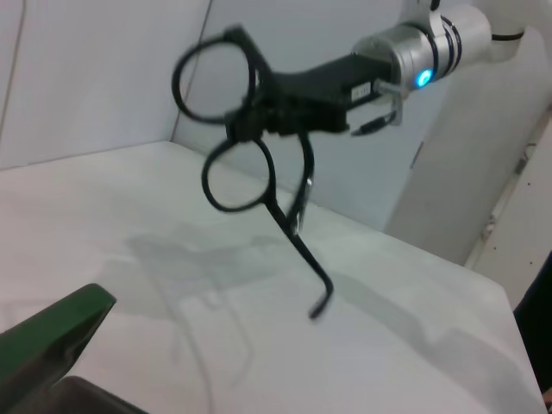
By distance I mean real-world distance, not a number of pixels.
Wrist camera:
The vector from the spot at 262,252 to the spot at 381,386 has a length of 0.222m.
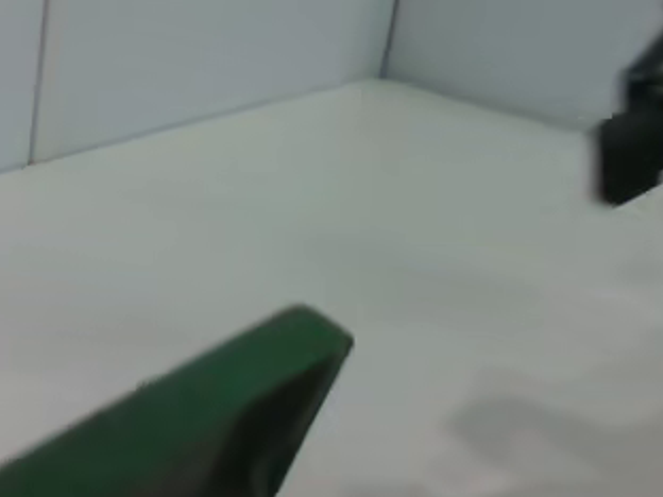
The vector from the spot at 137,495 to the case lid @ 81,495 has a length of 0.015m.
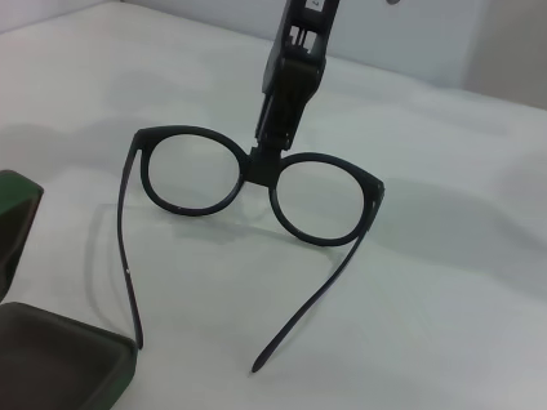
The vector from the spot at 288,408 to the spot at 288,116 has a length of 0.180m.
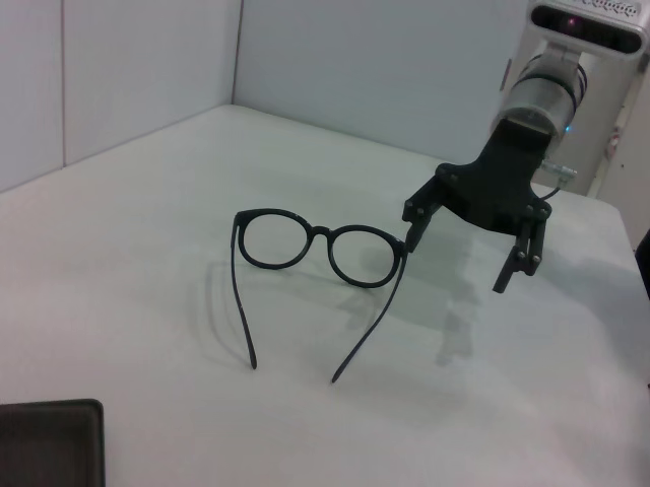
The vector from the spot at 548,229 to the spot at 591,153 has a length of 1.449m.
